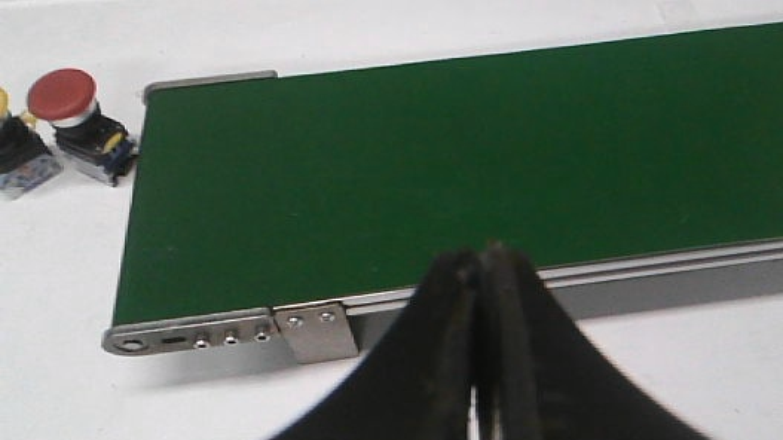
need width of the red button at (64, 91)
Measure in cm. about 3.7 centimetres
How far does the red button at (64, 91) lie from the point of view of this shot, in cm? about 43.0 centimetres
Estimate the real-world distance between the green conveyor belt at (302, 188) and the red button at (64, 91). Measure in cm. about 16.0 centimetres
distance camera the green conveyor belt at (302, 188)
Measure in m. about 0.396 metres
